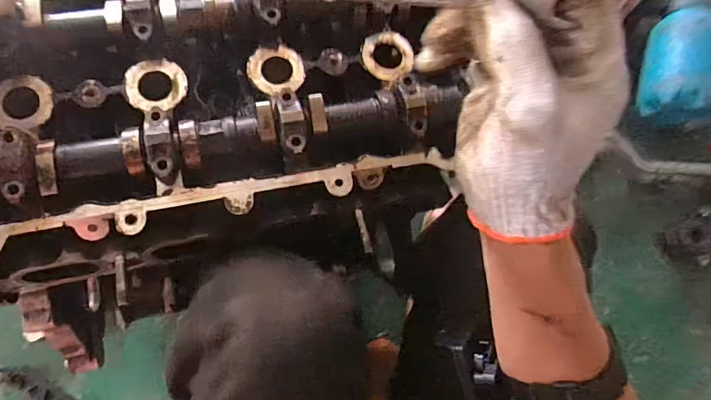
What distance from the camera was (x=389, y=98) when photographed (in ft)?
1.046

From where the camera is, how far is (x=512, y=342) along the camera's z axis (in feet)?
1.002

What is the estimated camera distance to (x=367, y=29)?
34.8 cm

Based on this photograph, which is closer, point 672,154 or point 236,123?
point 236,123

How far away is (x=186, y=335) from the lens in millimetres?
281

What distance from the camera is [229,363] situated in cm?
27.1

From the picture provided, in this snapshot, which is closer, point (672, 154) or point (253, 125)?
point (253, 125)

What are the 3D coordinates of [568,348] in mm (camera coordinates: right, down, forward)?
(124, 87, 284)

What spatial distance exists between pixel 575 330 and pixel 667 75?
2.522 ft

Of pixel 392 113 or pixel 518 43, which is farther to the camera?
pixel 392 113

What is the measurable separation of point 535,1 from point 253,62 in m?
0.197

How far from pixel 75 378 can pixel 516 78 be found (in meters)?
0.820

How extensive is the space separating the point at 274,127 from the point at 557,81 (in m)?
0.169

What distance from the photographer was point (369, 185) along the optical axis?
0.333 metres

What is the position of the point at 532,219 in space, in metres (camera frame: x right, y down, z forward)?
(0.088, 0.009, 0.239)

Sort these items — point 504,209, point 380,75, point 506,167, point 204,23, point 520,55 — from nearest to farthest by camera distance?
point 520,55
point 506,167
point 504,209
point 204,23
point 380,75

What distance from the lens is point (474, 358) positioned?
336 millimetres

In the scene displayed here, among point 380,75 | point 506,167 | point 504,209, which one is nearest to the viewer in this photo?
point 506,167

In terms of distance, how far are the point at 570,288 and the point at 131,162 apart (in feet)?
0.899

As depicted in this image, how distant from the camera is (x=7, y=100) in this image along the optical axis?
0.908 feet

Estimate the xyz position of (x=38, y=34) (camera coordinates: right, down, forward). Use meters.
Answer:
(-0.215, -0.112, 0.279)

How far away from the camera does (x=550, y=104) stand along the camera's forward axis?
195 millimetres

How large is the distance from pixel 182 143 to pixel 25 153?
93 mm
